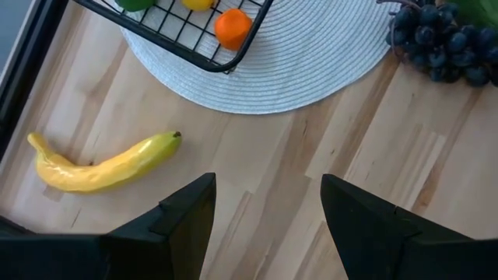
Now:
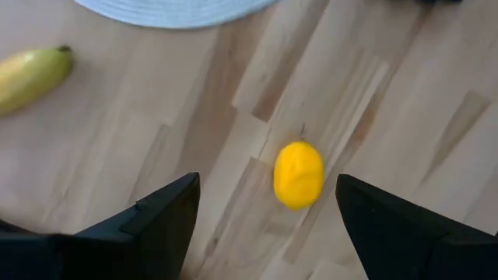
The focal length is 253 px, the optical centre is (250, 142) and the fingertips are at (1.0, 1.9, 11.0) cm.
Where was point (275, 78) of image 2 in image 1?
[342, 152]
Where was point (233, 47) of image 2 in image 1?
[307, 128]
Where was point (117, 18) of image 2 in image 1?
[214, 108]
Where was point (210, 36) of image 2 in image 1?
[286, 120]
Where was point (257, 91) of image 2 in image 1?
[327, 163]
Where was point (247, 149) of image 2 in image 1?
[318, 214]
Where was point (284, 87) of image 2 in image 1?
[351, 160]
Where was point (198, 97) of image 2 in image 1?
[277, 169]
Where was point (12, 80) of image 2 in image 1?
[138, 160]
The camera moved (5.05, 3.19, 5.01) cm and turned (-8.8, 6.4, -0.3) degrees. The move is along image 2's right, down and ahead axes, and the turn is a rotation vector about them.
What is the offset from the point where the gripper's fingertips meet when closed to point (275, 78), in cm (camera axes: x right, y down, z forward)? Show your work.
In image 1: (342, 152)
Lens distortion: small
Corrected for the turn = (342, 152) rotated by (8.8, -6.4, 0.3) degrees = (312, 114)
Parallax in x = 312 − 275 = 37 px
Pixels from centre = 312 − 250 = 62 px
Depth = (focal length × move right − pixels from centre × move ahead) / parallax = (253 × 5.05 − 62 × 5.01) / 37 = (1277.65 − 310.62) / 37 = 967.03 / 37 = 26.1 cm
Right of the camera = (x − centre x) × depth / focal length = (275 − 250) × 26.1 / 253 = 2.6 cm
Down from the camera = (y − centre y) × depth / focal length = (78 − 142) × 26.1 / 253 = -6.6 cm
Offset = (right, down, depth) − fingertips = (2.6, -6.6, 26.1) − (1.0, 1.9, 11.0) = (1.6, -8.5, 15.1) cm
Between the fingers? no
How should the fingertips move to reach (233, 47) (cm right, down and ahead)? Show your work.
In image 1: (307, 128)
Lens distortion: small
Corrected for the turn = (307, 128) rotated by (8.8, -6.4, 0.3) degrees = (279, 89)
Parallax in x = 279 − 233 = 46 px
Pixels from centre = 279 − 250 = 29 px
Depth = (focal length × move right − pixels from centre × move ahead) / parallax = (253 × 5.05 − 29 × 5.01) / 46 = (1277.65 − 145.29) / 46 = 1132.36 / 46 = 24.6 cm
Right of the camera = (x − centre x) × depth / focal length = (233 − 250) × 24.6 / 253 = -1.7 cm
Down from the camera = (y − centre y) × depth / focal length = (47 − 142) × 24.6 / 253 = -9.2 cm
Offset = (right, down, depth) − fingertips = (-1.7, -9.2, 24.6) − (1.0, 1.9, 11.0) = (-2.7, -11.1, 13.6) cm
Between the fingers? no
